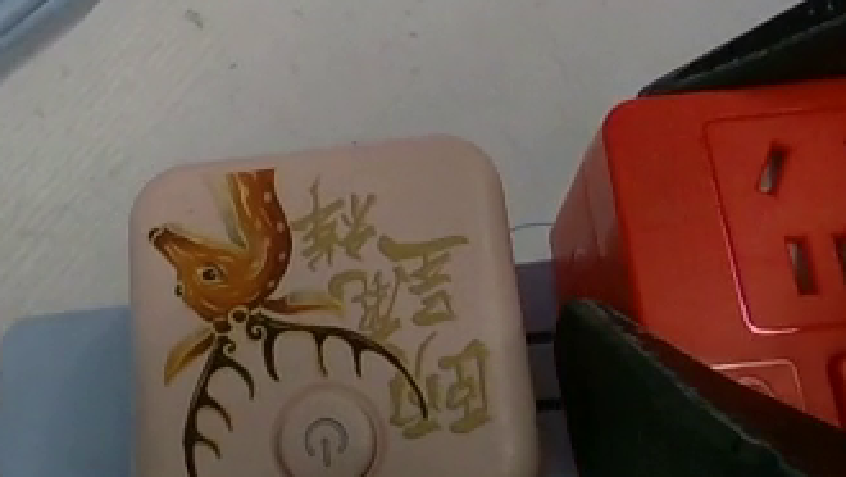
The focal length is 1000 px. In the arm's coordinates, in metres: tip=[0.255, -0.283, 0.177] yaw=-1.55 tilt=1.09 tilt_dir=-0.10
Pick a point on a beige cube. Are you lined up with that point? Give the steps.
Beige cube: pixel (337, 342)
Spot straight below the gripper: (271, 314)
Gap right in the image: about 0.007 m
Gap up in the image: about -0.004 m
Image right, in the arm's axes = (cos(yaw), sin(yaw)) = (cos(-1.55), sin(-1.55)) = (0.021, -1.000)
Image up, in the arm's axes = (-sin(yaw), cos(yaw)) = (1.000, 0.021)
Move = gap right * image right + gap up * image up = 0.007 * (0.021, -1.000) + (-0.004) * (1.000, 0.021) = (-0.004, -0.007) m
New position = tip + move = (0.255, -0.283) + (-0.004, -0.007) = (0.251, -0.290) m
Length of the move = sqrt((-0.004)^2 + (-0.007)^2) = 0.008 m
Lined up (within 0.02 m)? 0.008 < 0.02, so yes
